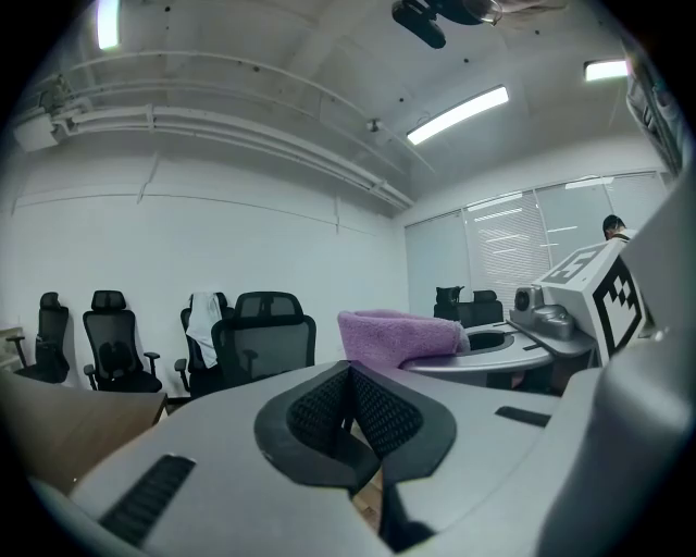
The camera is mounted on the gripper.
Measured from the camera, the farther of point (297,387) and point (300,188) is point (300,188).
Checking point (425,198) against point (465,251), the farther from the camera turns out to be point (425,198).
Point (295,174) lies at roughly 7 ft from the camera.
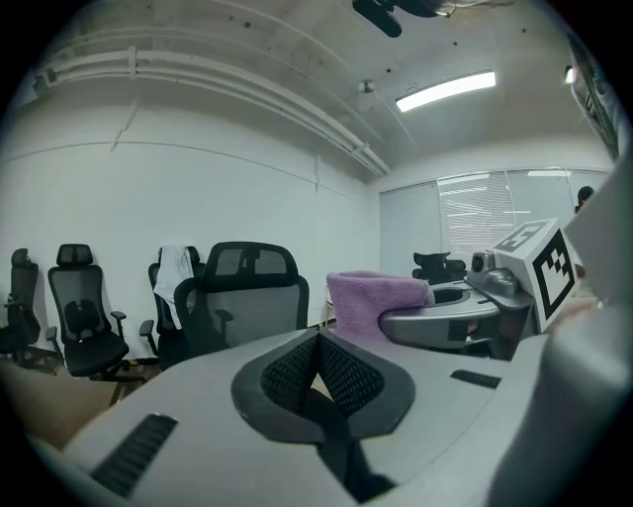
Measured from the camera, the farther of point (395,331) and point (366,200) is point (366,200).
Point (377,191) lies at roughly 9 ft from the camera.
